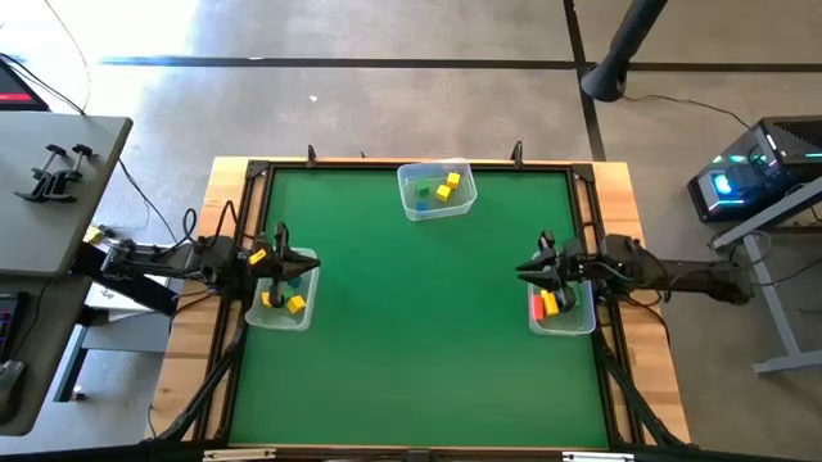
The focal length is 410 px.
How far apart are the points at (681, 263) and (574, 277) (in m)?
0.225
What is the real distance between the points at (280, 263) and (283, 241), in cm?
5.1
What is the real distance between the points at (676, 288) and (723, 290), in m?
0.086
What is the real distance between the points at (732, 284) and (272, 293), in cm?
93.7
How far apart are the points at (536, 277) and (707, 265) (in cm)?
35.6
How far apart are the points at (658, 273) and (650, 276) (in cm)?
1.9
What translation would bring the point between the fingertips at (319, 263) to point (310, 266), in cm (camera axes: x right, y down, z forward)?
-1.6, 0.4, -1.3
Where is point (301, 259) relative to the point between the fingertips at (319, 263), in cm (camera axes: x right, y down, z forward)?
-3.6, -0.9, -1.2
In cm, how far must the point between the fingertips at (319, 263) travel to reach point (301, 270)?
4.0
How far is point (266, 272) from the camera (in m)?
0.833
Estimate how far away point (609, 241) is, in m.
0.790
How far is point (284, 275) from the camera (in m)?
0.838
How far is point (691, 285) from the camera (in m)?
0.893
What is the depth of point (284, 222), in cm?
88.5
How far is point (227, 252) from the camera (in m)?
0.774
